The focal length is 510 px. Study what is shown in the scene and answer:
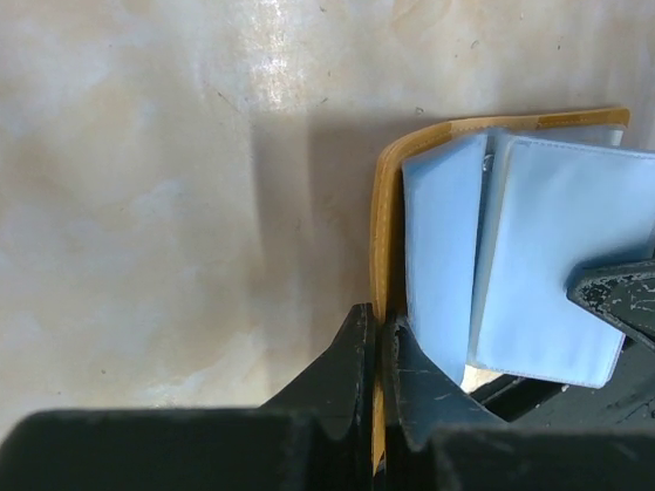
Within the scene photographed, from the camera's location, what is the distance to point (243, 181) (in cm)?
14.1

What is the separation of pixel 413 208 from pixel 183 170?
5.9 cm

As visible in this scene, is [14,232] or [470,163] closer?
[14,232]

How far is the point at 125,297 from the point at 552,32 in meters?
0.163

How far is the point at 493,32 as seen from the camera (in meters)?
0.162

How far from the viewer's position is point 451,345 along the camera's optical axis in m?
0.160

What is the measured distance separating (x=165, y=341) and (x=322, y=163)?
0.068 meters

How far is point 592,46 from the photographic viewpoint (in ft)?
0.606

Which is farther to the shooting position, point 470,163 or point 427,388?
point 470,163

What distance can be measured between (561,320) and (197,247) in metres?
0.122

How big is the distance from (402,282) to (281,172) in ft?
0.151

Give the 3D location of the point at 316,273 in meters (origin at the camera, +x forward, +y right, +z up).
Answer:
(0.163, -0.003, -0.009)

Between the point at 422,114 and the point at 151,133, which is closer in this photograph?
the point at 151,133

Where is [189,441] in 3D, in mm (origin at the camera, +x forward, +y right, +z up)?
(33, -9, -13)

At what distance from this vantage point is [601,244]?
0.157 metres

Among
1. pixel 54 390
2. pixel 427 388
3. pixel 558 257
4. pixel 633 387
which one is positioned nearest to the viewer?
pixel 427 388

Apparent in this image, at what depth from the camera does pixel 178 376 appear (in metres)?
0.154

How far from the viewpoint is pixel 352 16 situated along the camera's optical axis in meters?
0.138

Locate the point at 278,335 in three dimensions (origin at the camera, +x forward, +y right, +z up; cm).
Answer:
(16.5, -1.5, -2.9)

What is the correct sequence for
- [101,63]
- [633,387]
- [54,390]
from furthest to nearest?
1. [633,387]
2. [54,390]
3. [101,63]

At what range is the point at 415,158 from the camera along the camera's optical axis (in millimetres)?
138

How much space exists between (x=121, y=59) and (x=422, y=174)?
0.243 feet

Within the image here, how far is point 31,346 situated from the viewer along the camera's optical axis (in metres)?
0.131
